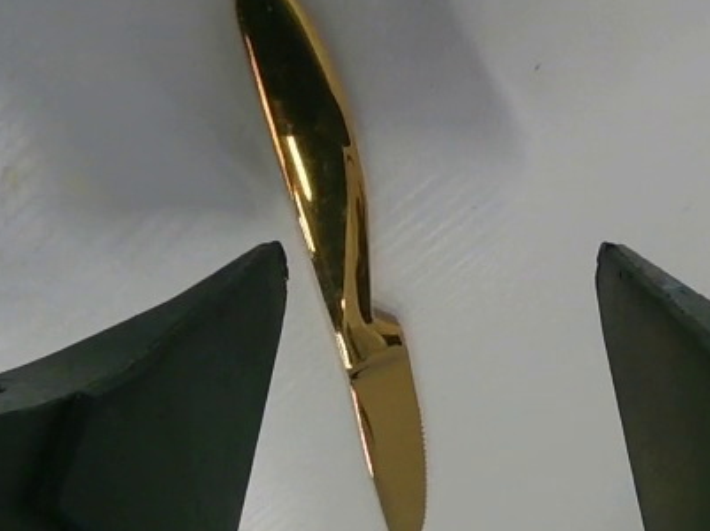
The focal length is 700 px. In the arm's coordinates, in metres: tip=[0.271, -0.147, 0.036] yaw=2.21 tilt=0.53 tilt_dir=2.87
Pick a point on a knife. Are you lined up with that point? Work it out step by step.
Knife: at (298, 87)
Where the gripper would land: (393, 192)
Error right in the picture ≈ -0.021 m
Error up in the picture ≈ 0.034 m
Picture right, in the arm's axes = (cos(yaw), sin(yaw)) = (cos(2.21), sin(2.21)) = (-0.597, 0.803)
Picture up, in the arm's axes = (-sin(yaw), cos(yaw)) = (-0.803, -0.597)
Move = error right · picture right + error up · picture up = -0.021 · (-0.597, 0.803) + 0.034 · (-0.803, -0.597) = (-0.015, -0.037) m
Target = tip + move = (0.271, -0.147) + (-0.015, -0.037) = (0.256, -0.184) m
Distance to move = √((-0.015)² + (-0.037)²) = 0.040 m
Lined up (within 0.02 m)? 0.040 ≥ 0.02, so no
